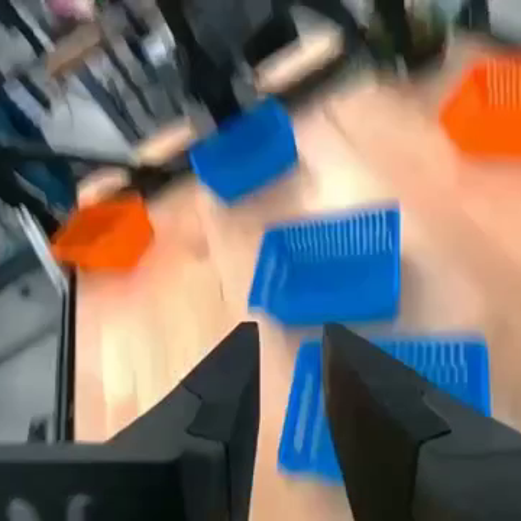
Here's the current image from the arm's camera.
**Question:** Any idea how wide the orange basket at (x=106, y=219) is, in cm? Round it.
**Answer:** 17 cm

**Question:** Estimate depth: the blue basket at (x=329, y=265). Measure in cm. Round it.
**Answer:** The blue basket at (x=329, y=265) sits about 54 cm away.

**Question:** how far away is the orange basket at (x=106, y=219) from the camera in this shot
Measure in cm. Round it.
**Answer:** That's 80 cm.

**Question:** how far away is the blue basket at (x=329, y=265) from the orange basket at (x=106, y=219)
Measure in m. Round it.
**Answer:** About 0.44 m apart.

